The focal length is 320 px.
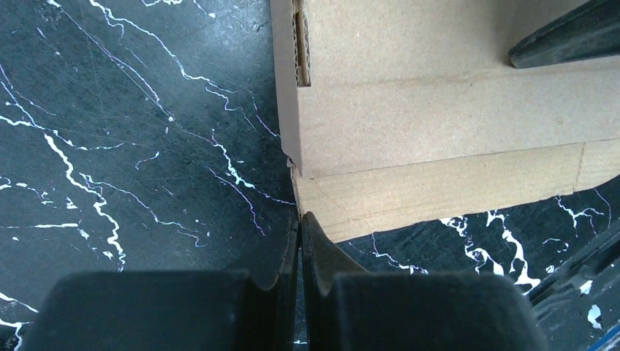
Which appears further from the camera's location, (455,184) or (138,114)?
(455,184)

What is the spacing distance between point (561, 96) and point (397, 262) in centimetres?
11.6

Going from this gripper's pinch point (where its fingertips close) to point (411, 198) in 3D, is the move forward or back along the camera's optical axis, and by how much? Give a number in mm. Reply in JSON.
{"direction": "forward", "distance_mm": 23}

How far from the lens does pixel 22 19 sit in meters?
0.120

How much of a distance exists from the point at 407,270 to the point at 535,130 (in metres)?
0.107

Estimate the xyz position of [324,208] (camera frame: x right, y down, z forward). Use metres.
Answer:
(0.011, 0.016, 0.164)

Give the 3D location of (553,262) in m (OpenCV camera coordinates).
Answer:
(0.172, 0.058, 0.216)

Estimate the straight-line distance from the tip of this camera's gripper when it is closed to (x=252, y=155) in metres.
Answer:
0.037

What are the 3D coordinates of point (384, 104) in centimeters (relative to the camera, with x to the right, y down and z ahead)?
(2.7, -2.5, 10.6)

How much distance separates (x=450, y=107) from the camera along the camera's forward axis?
11.1 cm

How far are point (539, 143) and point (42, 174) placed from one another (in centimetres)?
20.9

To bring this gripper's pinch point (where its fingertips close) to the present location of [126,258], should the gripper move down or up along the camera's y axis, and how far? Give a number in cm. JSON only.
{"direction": "down", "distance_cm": 2.2}

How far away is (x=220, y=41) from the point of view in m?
0.136

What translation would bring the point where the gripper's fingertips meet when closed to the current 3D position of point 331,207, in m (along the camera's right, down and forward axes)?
(0.016, -0.003, 0.015)

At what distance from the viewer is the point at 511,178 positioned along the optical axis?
7.12 inches

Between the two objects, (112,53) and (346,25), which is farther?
(112,53)

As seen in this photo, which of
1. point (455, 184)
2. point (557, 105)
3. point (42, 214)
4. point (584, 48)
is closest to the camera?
point (584, 48)

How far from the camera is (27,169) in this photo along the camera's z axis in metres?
0.136

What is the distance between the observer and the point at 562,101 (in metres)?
0.119

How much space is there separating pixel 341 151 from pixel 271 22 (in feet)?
0.231

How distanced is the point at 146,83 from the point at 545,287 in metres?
0.288

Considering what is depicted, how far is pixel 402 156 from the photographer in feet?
0.366

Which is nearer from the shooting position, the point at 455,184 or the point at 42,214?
the point at 42,214

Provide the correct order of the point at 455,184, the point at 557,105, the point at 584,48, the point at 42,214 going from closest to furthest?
the point at 584,48 < the point at 557,105 < the point at 42,214 < the point at 455,184

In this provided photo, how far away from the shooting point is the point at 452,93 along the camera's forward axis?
11.0cm

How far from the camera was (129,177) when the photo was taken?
5.72 inches

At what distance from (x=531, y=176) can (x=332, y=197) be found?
4.77 inches
